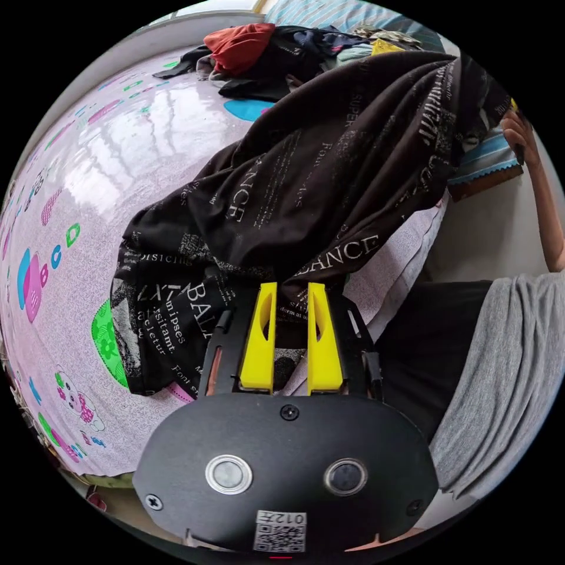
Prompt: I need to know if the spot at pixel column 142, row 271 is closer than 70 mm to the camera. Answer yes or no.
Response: No.

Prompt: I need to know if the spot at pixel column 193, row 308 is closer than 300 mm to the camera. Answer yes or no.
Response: Yes.

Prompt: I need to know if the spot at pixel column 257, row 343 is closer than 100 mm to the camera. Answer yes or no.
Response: Yes.

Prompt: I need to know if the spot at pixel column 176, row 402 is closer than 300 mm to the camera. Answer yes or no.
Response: Yes.

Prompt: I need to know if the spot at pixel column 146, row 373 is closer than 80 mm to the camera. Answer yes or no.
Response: No.

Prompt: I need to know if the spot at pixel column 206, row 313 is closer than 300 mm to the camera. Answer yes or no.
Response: Yes.

